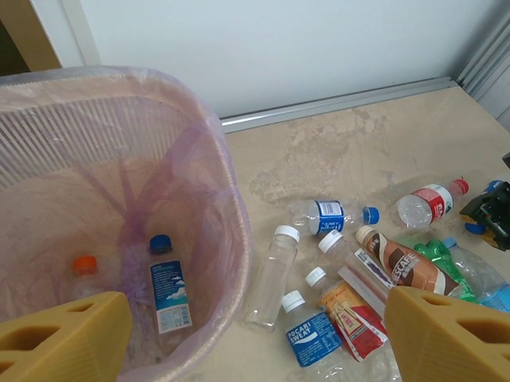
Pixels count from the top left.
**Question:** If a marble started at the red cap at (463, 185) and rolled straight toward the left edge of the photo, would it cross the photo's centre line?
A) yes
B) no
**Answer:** A

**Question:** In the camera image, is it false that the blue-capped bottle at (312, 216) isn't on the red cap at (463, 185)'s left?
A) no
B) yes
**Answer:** B

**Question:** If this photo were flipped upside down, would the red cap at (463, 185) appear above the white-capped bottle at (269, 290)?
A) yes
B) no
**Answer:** B

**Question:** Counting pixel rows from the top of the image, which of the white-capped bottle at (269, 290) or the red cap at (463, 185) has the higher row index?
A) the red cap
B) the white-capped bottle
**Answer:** B

